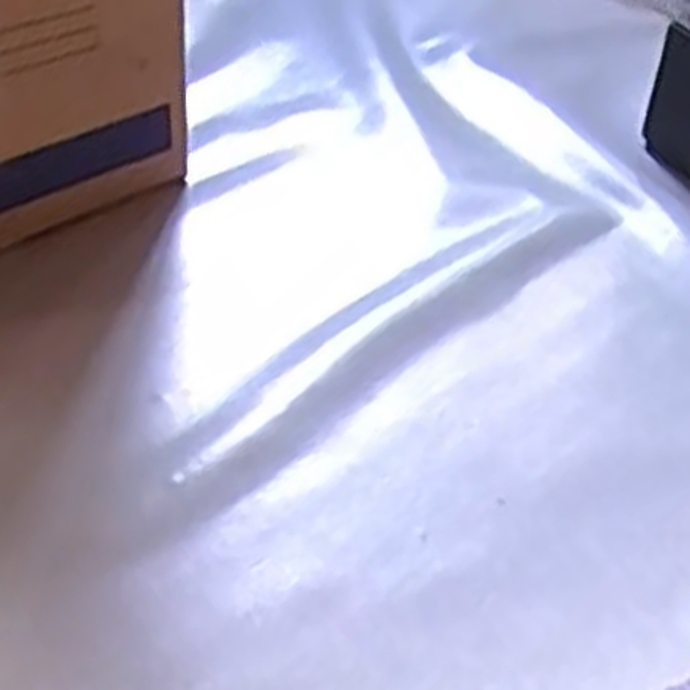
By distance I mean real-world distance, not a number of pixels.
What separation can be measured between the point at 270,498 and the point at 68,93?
246mm

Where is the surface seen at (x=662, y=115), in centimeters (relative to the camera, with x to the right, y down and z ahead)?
(20.4, -14.7, 74.8)

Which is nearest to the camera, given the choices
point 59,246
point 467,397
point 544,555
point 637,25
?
point 544,555

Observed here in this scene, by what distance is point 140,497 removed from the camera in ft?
1.71

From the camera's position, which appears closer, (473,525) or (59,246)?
(473,525)

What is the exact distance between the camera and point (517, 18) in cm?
90.5

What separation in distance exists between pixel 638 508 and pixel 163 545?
0.21 m

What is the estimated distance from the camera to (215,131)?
0.75 meters

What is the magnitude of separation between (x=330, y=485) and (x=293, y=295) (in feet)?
0.69

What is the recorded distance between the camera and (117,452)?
0.54 m

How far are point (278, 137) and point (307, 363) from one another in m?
0.21

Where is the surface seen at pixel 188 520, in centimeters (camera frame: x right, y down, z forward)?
(-6.7, 7.5, 50.8)

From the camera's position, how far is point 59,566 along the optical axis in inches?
19.39

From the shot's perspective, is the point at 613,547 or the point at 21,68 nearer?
the point at 613,547

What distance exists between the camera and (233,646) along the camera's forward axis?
45.9cm

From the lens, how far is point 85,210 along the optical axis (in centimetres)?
66.3

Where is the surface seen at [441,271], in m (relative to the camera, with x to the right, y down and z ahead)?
(0.053, -0.040, 0.644)

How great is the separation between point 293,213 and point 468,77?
0.619 ft

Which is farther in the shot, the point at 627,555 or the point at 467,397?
the point at 467,397

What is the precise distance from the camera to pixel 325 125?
76.7cm

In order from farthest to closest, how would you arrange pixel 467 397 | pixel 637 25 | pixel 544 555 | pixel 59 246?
1. pixel 637 25
2. pixel 59 246
3. pixel 467 397
4. pixel 544 555

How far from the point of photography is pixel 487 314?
24.35 inches

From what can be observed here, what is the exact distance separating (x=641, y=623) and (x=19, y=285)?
0.36 metres
